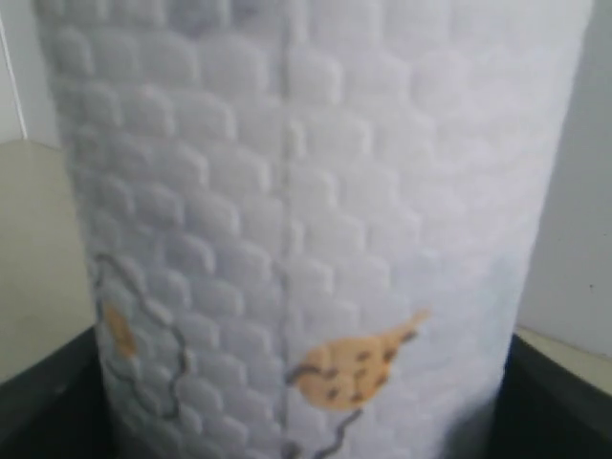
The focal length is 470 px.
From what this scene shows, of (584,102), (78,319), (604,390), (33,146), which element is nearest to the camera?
(604,390)

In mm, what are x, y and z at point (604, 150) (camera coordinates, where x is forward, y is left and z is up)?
(255, -161, 31)

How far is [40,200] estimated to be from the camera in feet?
1.60

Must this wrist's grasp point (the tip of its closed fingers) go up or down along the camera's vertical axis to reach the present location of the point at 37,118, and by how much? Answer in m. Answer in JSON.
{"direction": "up", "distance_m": 0.149}

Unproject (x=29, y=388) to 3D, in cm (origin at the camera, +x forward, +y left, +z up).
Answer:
(8.6, 5.0, -3.2)

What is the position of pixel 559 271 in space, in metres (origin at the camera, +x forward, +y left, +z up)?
(0.292, -0.157, -0.038)

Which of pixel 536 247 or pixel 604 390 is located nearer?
pixel 604 390

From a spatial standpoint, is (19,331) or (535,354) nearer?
(535,354)

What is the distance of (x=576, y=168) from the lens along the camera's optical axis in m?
0.27

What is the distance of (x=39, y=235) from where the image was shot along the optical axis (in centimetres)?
42.0

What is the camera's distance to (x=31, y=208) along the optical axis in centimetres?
47.0

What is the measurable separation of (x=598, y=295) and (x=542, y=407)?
0.790 feet

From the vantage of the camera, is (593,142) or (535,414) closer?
(535,414)

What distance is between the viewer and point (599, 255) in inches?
10.84

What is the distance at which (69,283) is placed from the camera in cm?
35.5

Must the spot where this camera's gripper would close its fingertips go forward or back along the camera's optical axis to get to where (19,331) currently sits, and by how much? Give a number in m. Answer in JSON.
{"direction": "forward", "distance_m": 0.186}

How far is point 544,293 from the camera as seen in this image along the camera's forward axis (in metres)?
0.30

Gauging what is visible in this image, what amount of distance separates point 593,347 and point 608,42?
7.18 inches

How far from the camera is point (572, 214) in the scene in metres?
0.28

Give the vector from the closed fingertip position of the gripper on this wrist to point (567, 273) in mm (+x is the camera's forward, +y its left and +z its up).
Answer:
(170, -161, -8)

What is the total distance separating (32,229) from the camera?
1.408 ft

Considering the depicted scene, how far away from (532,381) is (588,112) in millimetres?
217

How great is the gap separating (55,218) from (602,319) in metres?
0.45

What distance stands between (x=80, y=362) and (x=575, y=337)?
0.31 m

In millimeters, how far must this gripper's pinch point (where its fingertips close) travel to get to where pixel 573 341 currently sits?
257

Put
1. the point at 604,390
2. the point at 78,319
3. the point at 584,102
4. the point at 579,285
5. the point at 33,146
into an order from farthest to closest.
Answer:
the point at 33,146 > the point at 579,285 > the point at 584,102 > the point at 78,319 > the point at 604,390
